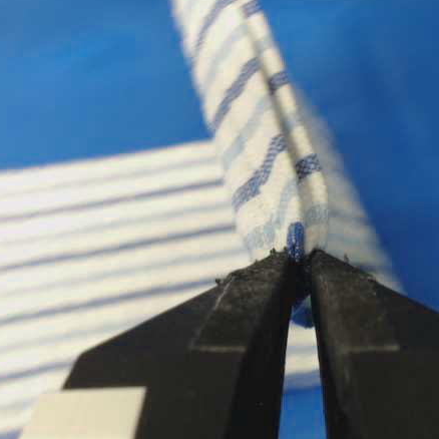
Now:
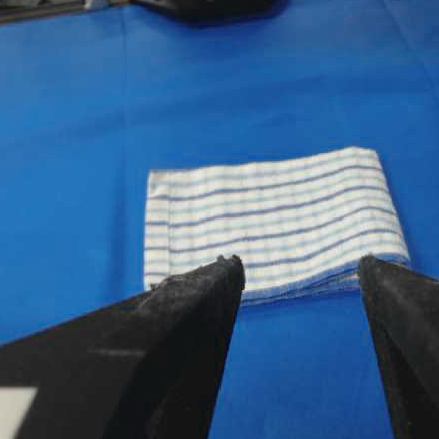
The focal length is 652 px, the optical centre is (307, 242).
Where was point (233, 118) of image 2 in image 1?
[44, 76]
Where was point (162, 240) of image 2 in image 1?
out of view
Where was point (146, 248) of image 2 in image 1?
out of view
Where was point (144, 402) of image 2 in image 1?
on the gripper
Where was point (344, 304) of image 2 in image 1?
hidden
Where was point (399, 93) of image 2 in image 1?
[291, 30]
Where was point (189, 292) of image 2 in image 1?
on the gripper
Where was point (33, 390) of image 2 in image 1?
on the gripper
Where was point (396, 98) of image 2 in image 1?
[287, 39]
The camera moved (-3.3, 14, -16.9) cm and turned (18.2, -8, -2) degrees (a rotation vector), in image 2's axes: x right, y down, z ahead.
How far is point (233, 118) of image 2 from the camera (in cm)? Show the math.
In image 1: (44, 76)
Lens distortion: small
Without the rotation = (44, 76) rotated by (-18.2, 8, 2) degrees = (153, 283)
Disparity in y = 283 − 118 = 165 px
Pixels from centre = 283 − 242 = 41 px
Depth = (focal length × move down − pixels from centre × move ahead) / disparity = (652 × 14 − 41 × (-16.9)) / 165 = (9128 − (-692.9)) / 165 = 9820.9 / 165 = 59.5 cm
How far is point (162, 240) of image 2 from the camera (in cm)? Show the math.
In image 1: out of view, so can't triangulate
Depth ≈ 47.6 cm
